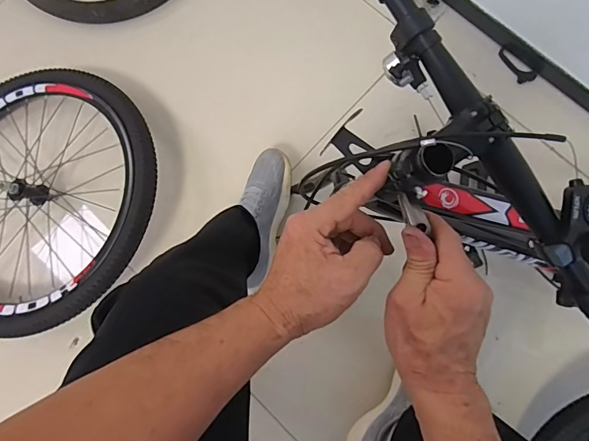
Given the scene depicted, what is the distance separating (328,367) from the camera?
0.858 m

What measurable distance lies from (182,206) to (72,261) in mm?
250

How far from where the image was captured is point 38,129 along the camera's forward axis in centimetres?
87.6

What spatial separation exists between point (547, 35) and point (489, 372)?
26.92 inches

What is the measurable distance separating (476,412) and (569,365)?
689 mm

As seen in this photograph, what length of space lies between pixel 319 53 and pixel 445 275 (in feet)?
2.379

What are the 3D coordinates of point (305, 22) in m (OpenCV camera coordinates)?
(0.026, -0.465, 0.900)

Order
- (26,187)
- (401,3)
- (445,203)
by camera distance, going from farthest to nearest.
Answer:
(26,187)
(445,203)
(401,3)

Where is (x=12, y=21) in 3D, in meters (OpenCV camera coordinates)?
(-0.664, -0.475, 0.941)

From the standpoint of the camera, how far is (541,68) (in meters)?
0.846

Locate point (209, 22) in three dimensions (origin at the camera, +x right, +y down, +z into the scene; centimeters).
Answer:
(-19.8, -46.3, 90.6)

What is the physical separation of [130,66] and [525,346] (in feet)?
3.306

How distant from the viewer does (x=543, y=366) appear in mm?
835

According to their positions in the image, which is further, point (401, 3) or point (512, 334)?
point (512, 334)

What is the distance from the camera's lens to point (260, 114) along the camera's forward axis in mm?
893

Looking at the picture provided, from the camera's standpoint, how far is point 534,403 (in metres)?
0.826

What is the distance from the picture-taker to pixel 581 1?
664 millimetres

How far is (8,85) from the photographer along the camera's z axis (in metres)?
0.887

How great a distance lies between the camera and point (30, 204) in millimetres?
845

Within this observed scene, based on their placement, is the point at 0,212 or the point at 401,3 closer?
the point at 401,3

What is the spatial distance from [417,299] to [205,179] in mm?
658

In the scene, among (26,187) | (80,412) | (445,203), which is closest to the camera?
(80,412)

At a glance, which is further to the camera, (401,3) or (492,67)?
(492,67)
